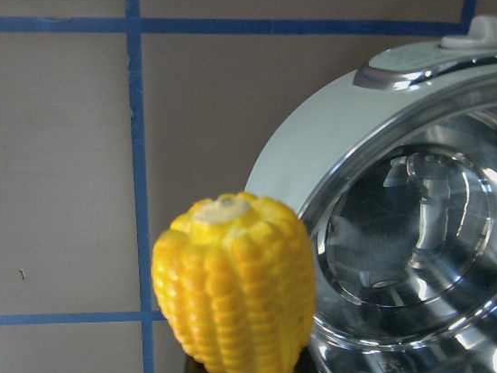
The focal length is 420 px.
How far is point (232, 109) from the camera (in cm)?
31.5
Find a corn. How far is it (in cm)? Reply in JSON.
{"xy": [233, 278], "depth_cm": 11.1}
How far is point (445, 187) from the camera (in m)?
0.305
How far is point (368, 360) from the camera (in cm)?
31.8
